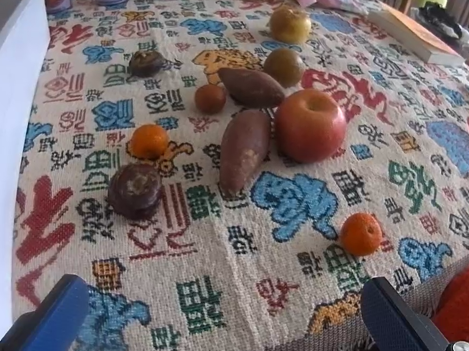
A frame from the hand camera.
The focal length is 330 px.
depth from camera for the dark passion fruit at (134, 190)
Roughly 23.8cm.
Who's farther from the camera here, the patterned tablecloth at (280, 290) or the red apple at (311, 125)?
That's the red apple.
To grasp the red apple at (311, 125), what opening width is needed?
Looks like 6.4cm.
